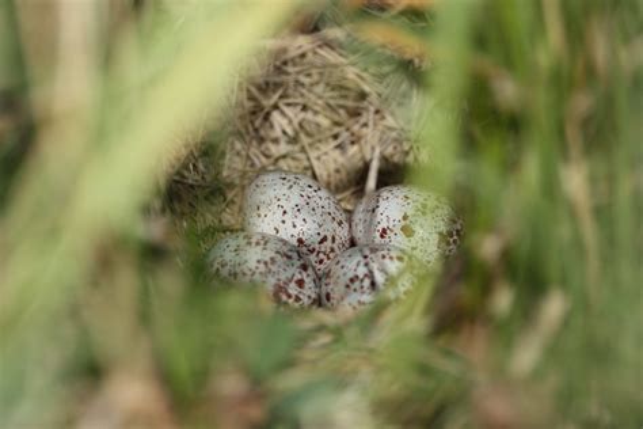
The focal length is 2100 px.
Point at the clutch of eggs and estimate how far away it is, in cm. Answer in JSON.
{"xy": [324, 239], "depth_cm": 51.8}
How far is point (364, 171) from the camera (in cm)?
56.0
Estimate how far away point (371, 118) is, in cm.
55.8
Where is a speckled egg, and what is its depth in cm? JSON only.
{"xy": [267, 266], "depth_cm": 48.1}
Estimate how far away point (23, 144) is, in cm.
36.8
